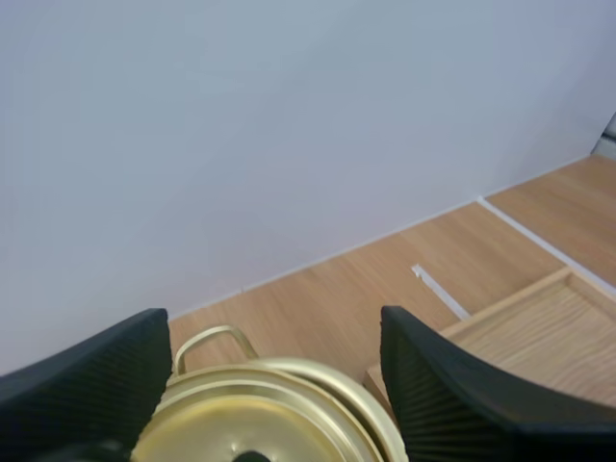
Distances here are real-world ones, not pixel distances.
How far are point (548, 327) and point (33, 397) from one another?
1.339ft

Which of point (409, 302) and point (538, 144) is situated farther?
point (538, 144)

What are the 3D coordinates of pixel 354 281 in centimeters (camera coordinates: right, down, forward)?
(4.4, 5.7, 41.5)

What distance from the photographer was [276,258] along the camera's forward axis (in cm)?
39.9

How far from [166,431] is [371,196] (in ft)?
0.94

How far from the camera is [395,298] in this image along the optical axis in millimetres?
397

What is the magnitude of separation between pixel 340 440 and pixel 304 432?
0.02 meters

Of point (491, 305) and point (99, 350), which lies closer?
point (99, 350)

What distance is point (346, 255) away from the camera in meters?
0.45

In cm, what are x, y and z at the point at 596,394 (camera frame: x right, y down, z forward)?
(23.6, 13.8, 31.1)

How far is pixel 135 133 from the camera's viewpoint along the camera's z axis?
24.8 centimetres

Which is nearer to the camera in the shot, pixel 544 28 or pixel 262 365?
pixel 262 365

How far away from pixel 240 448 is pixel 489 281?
31.7cm

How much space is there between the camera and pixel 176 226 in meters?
0.31

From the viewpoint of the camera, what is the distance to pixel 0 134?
0.21 metres

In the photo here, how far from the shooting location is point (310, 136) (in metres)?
0.32

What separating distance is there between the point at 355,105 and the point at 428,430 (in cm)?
28.3

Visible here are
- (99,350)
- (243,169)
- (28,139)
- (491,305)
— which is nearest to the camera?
(99,350)

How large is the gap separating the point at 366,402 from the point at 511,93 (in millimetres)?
362

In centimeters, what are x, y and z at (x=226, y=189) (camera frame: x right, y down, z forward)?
(-7.3, -3.4, 31.2)

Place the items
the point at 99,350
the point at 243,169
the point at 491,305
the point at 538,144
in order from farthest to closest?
1. the point at 538,144
2. the point at 491,305
3. the point at 243,169
4. the point at 99,350

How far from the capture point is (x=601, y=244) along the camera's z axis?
17.93 inches

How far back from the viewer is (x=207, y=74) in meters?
0.25
